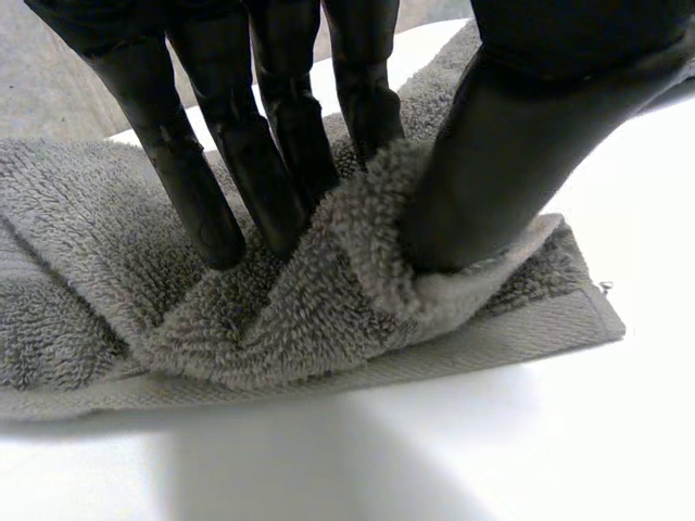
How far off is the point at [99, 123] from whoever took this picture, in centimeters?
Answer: Around 57.0 centimeters.
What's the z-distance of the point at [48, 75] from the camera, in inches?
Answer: Somewhere near 20.5 inches.
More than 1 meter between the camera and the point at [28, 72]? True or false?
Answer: False.
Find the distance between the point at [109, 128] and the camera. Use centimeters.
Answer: 57.9 centimeters.
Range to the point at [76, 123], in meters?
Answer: Estimated at 0.555 meters.
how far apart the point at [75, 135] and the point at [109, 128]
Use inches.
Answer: Approximately 1.7 inches.
